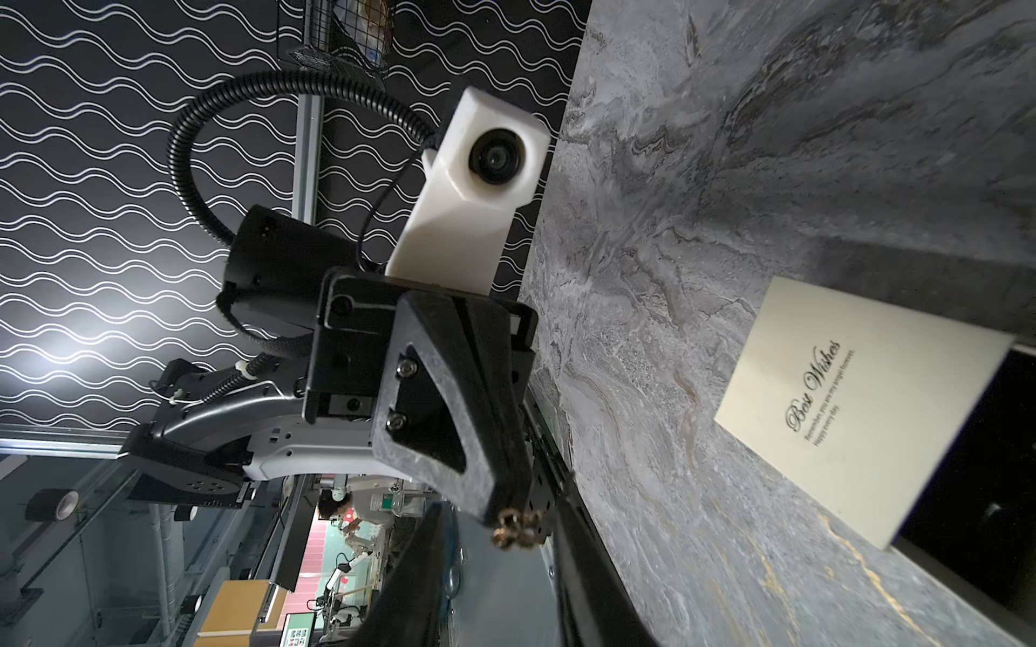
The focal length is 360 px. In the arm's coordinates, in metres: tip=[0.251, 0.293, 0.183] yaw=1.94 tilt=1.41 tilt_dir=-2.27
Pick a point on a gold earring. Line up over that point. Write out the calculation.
Gold earring: pixel (516, 529)
Spot straight below the gripper: (504, 522)
Gap right in the picture ≈ 0.001 m
Gap up in the picture ≈ -0.001 m
Picture right, in the arm's axes = (cos(yaw), sin(yaw)) = (cos(1.94), sin(1.94)) = (-0.361, 0.933)
Picture up, in the arm's axes = (-sin(yaw), cos(yaw)) = (-0.933, -0.361)
Move = gap right × picture right + gap up × picture up = 0.001 × (-0.361, 0.933) + (-0.001) × (-0.933, -0.361) = (0.001, 0.001) m
Goal = tip + move = (0.251, 0.293) + (0.001, 0.001) = (0.252, 0.294) m
Distance to move = √(0.001² + 0.001²) = 0.001 m
Lined up before moving (within 0.02 m)? 0.001 < 0.02, so yes
